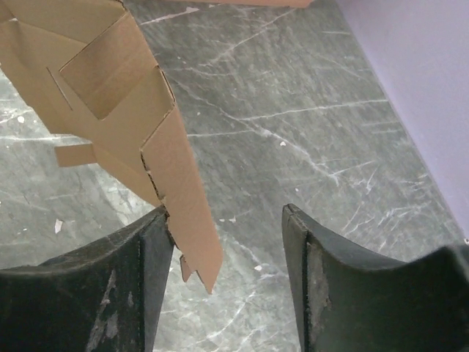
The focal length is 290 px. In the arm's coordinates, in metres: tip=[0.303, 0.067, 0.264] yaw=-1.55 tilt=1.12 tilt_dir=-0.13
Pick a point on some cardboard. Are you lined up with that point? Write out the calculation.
Cardboard: pixel (74, 75)
Spot straight below the gripper: (180, 225)
Offset right in the image ≈ -0.072 m
Offset up in the image ≈ 0.044 m
Image right, in the arm's axes = (cos(yaw), sin(yaw)) = (cos(-1.55), sin(-1.55)) = (0.021, -1.000)
Image up, in the arm's axes = (-sin(yaw), cos(yaw)) = (1.000, 0.021)
Move = offset right × image right + offset up × image up = -0.072 × (0.021, -1.000) + 0.044 × (1.000, 0.021) = (0.042, 0.073) m
Target = tip + move = (0.303, 0.067) + (0.042, 0.073) = (0.345, 0.140) m
Distance to move = √(0.042² + 0.073²) = 0.084 m
Lined up (within 0.02 m)? 0.084 ≥ 0.02, so no
